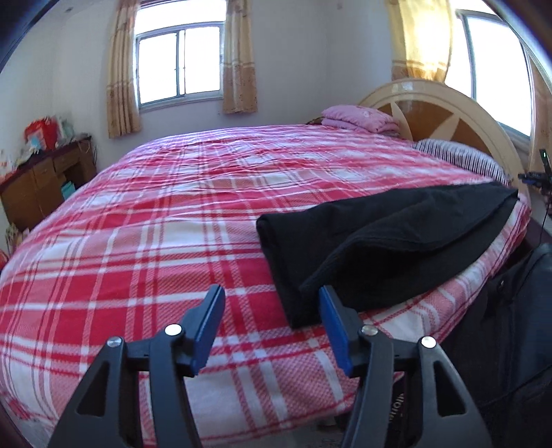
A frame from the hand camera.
How far into the scene is the spot at (x=264, y=163), counting from the camera? -> roughly 18.1 inches
Looking at this photo, what's the depth of the spot at (x=210, y=207)? -> roughly 10.5 inches
The spot at (x=185, y=223) is how far from the camera? -> roughly 8.7 inches
Please tell me the depth of the spot at (x=98, y=270) as seen from the camera. -> roughly 5.7 inches
How much distance separates the camera from the spot at (x=372, y=77)? -> roughly 55.2 inches
What's the camera's distance to the spot at (x=203, y=92)? -> roughly 71.9 inches
